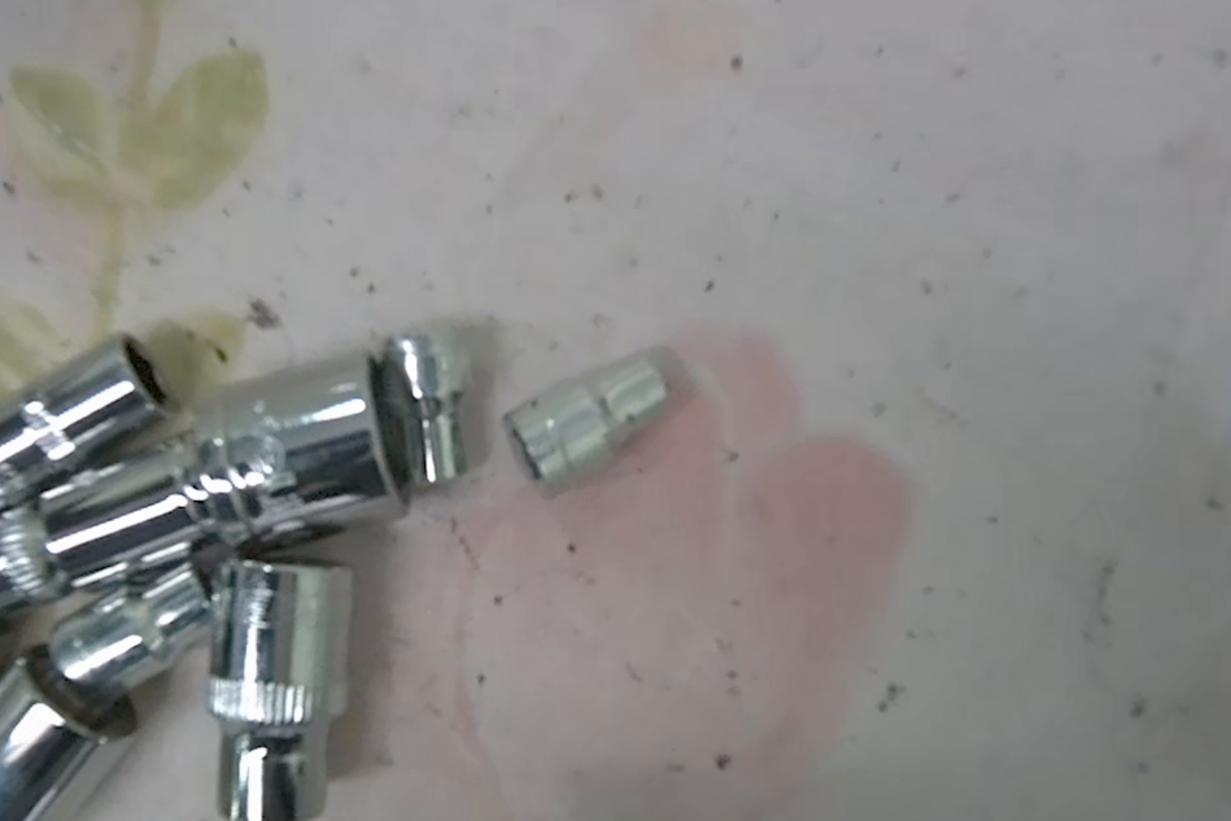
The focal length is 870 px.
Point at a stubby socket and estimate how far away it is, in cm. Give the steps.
Position in the image: (276, 690)
Edge pixels: (207, 691), (346, 696)
Span in pixels = √((346 - 207)² + (696 - 691)²) = 139 px
Actual span ≈ 1.6 cm
Depth = focal length · actual span / span in pixels = 870 · 1.6 / 139 = 10.0 cm
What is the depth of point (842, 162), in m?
0.116
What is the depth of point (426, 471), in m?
0.112
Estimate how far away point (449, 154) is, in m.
0.117
